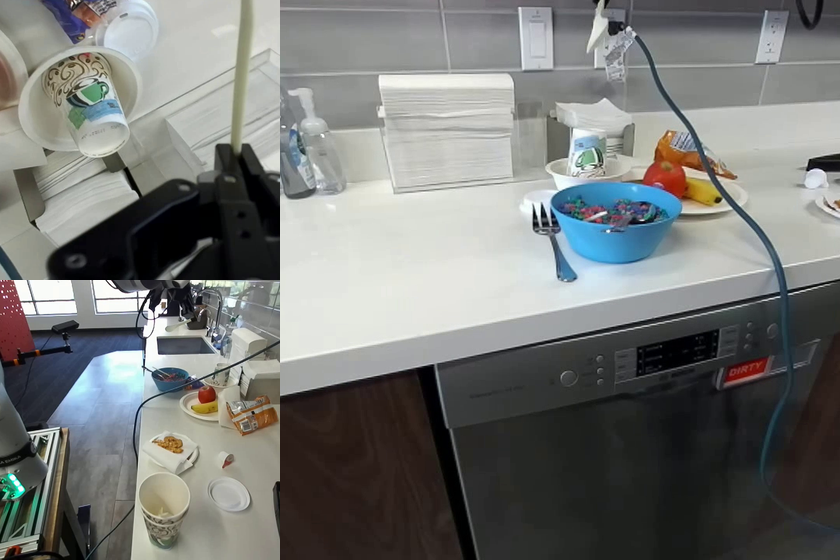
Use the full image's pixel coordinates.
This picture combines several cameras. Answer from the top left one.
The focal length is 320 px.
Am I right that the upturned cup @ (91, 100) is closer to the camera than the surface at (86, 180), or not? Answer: yep
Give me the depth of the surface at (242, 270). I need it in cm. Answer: The surface at (242, 270) sits about 7.1 centimetres away.
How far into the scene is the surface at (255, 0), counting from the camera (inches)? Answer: The depth is 19.7 inches.
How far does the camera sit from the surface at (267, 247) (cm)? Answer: The depth is 8.1 centimetres.
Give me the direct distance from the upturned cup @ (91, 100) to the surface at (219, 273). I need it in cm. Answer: 30.8 centimetres or so.
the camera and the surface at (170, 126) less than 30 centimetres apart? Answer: nope
